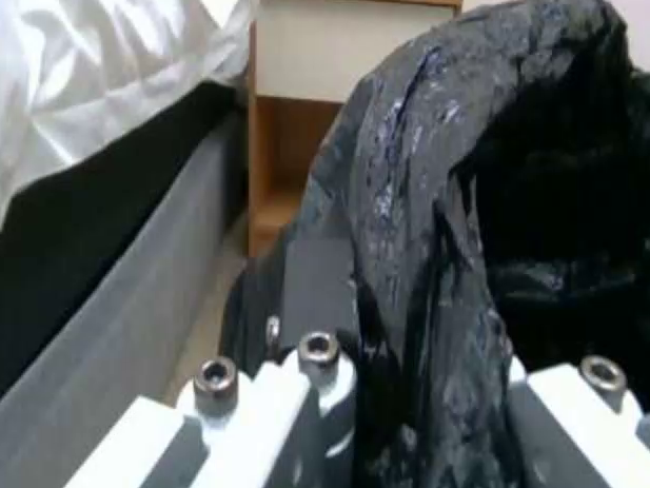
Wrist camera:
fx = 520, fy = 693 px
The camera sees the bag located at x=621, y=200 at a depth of 20.4 centimetres.
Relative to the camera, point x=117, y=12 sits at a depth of 49.5 centimetres.
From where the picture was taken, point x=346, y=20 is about 95.3 centimetres away.
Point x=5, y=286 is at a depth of 45.9 centimetres.
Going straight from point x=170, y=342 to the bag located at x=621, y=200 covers 71.2 centimetres.
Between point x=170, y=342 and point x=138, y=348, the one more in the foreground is point x=138, y=348.
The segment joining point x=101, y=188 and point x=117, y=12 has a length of 18.7 centimetres.
